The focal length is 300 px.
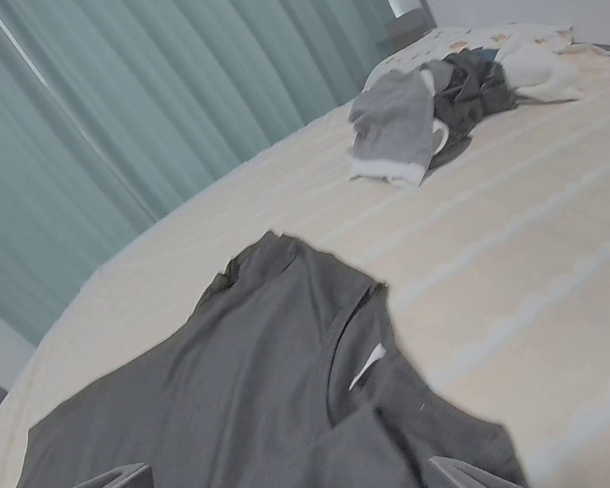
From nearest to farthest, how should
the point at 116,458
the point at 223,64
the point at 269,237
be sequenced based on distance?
the point at 116,458, the point at 269,237, the point at 223,64

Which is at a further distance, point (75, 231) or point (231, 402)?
point (75, 231)

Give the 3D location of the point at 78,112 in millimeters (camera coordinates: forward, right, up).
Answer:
(1313, -1155, 763)

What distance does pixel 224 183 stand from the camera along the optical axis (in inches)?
44.15

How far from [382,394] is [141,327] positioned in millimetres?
437

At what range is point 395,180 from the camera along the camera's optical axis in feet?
1.315

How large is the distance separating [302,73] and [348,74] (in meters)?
0.240

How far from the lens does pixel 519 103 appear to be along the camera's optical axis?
0.460m

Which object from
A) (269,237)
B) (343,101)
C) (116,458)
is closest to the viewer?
(116,458)

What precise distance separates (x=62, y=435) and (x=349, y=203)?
543mm

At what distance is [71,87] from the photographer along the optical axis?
125.9 cm

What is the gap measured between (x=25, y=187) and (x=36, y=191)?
0.268 ft

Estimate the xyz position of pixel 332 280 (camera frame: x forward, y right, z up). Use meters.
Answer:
(0.281, 0.026, -0.034)

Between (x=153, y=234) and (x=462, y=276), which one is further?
(x=153, y=234)

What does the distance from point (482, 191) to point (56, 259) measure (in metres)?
2.187

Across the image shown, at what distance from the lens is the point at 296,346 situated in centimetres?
24.0

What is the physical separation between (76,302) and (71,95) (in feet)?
3.585

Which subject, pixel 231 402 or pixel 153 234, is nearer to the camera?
pixel 231 402

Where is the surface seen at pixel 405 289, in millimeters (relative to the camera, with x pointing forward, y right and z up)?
(245, 85, -35)

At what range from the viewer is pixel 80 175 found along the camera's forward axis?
143.5 cm

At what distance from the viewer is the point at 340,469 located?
0.132 m

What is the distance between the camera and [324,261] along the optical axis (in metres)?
0.305

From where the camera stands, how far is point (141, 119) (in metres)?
1.412
